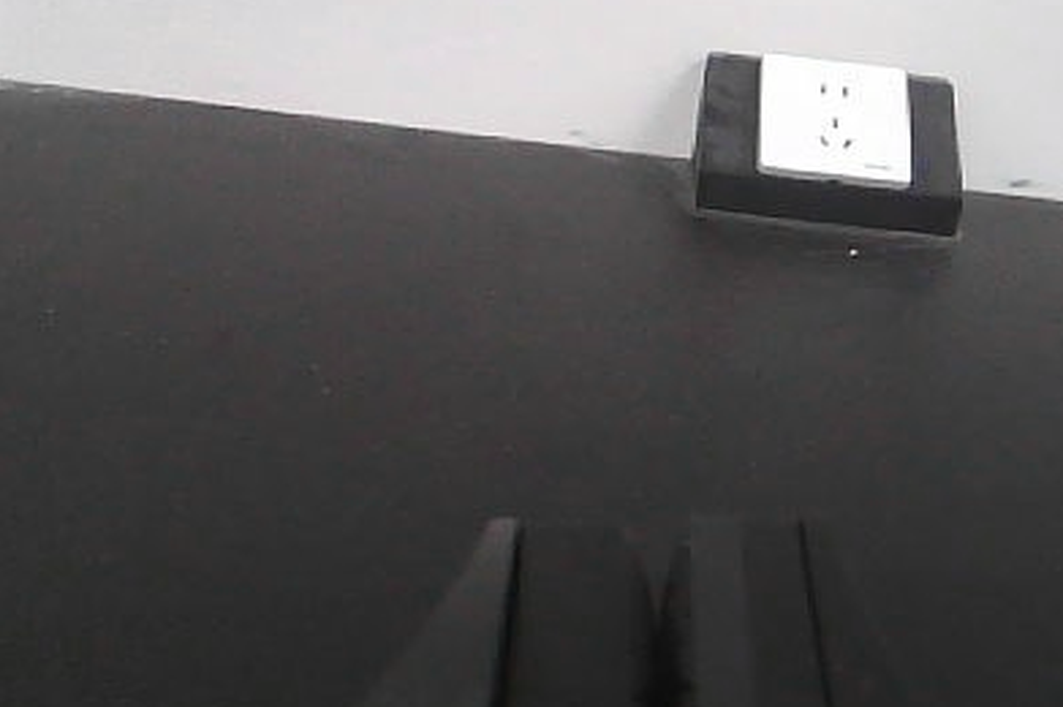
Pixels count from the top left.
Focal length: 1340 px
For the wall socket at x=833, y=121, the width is 8.5 cm.
